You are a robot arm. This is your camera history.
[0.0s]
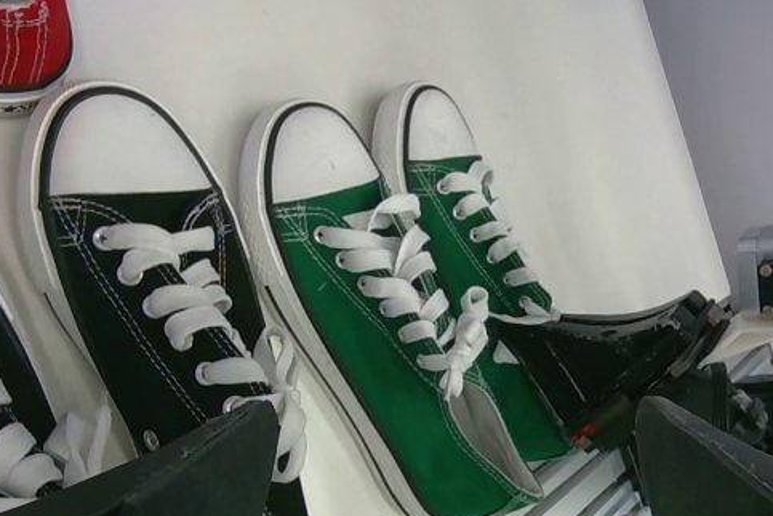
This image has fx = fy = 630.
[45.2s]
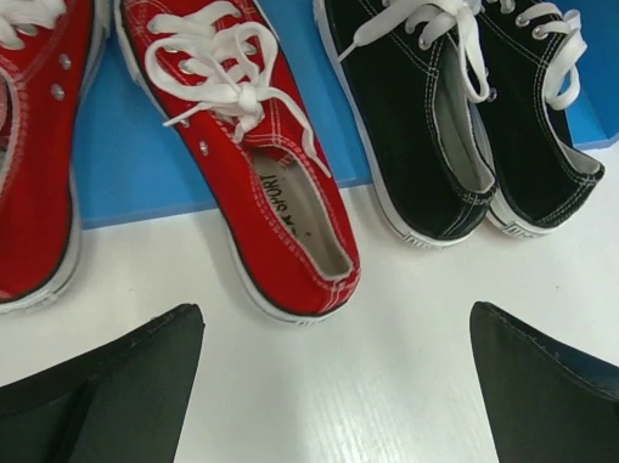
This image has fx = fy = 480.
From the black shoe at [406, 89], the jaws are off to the left as seen in the photo.
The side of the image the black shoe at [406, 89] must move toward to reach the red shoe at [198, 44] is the left.
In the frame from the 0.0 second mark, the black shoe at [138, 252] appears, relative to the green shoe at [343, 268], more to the left.
